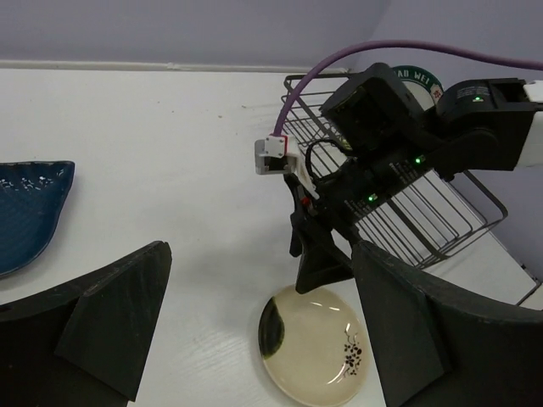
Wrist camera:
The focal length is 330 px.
Prompt: Give a pixel on a cream plate, and its distance along the optical axis in cm. (Use "n/a" if it's out of view.)
Response: 309,348, 41.4cm

